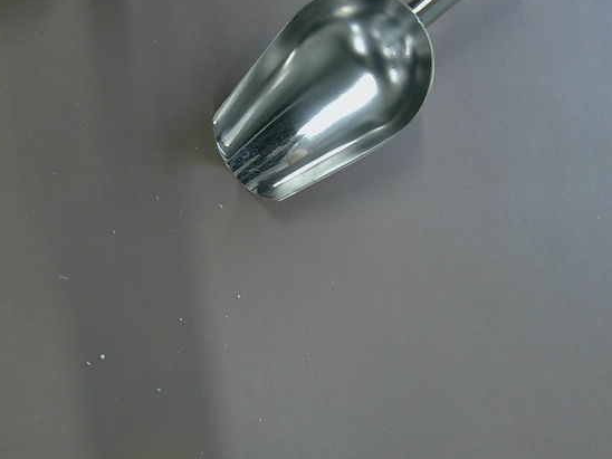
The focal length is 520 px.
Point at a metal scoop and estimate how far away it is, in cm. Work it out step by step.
Location: (327, 92)
Opposite edges: (312, 1), (419, 108)
Size in pixels = √((419 − 312)² + (108 − 1)²) = 151 px
Actual size ≈ 9.2 cm
Distance = focal length × actual size ÷ size in pixels = 520 × 9.2 ÷ 151 = 31.7 cm
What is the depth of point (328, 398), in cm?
35.6
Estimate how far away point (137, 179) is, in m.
0.354
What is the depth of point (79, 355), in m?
0.356
